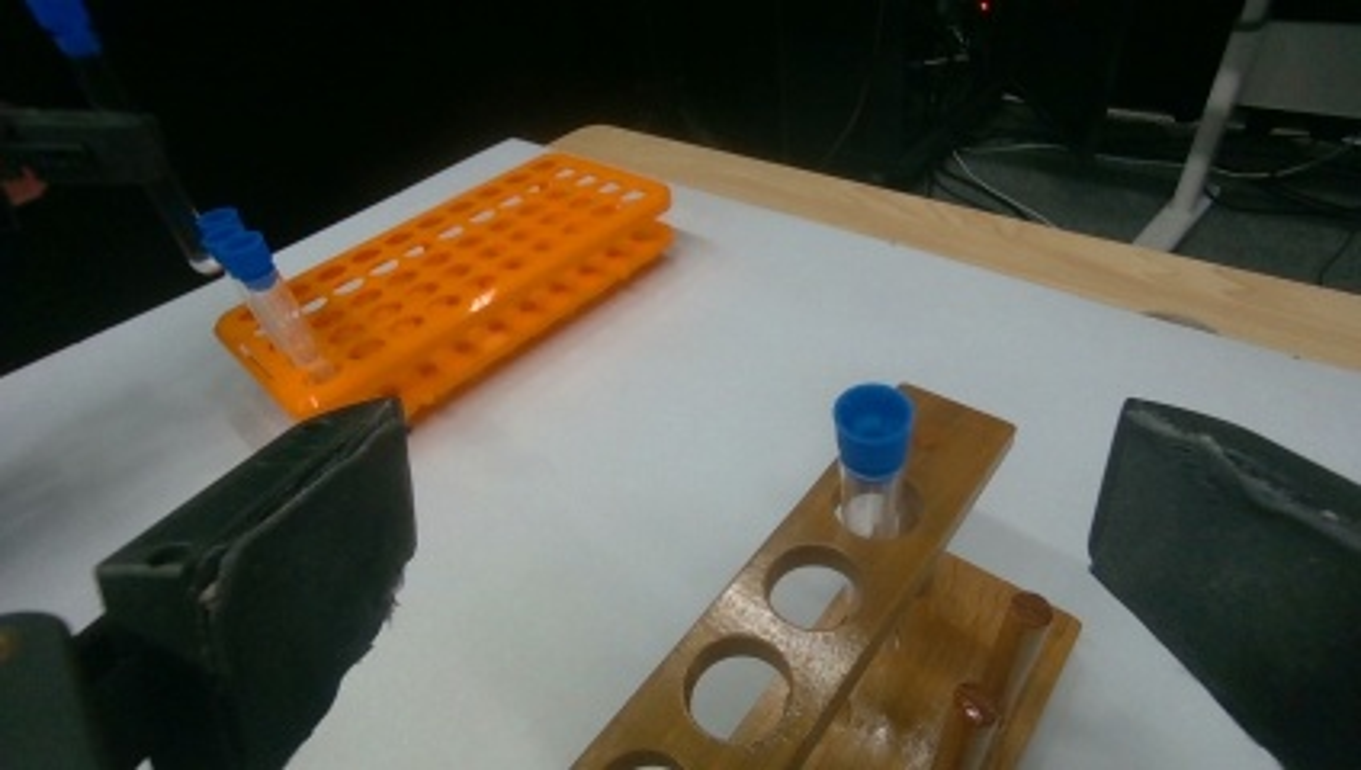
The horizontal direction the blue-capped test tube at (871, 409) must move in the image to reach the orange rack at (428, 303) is left.
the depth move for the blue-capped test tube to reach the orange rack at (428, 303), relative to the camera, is farther
